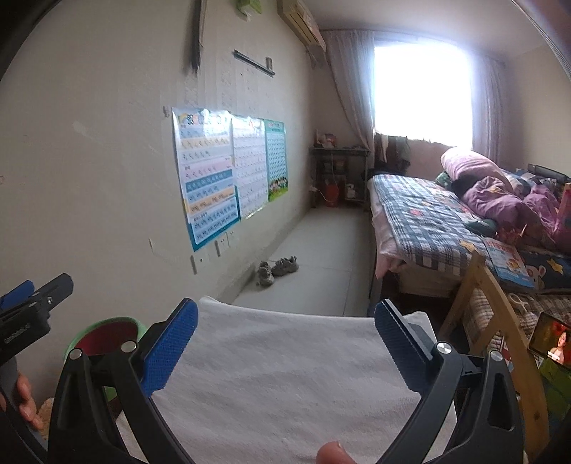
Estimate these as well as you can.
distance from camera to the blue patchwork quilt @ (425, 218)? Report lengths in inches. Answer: 32.7
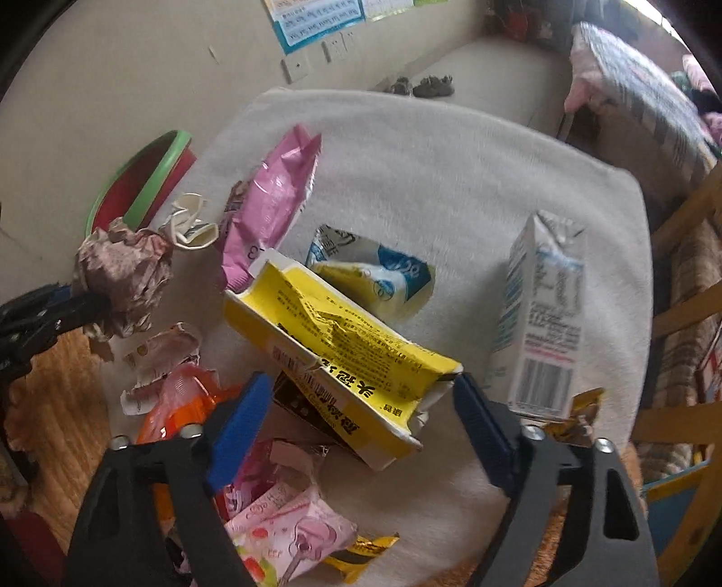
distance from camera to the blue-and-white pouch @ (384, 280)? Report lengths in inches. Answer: 5.9
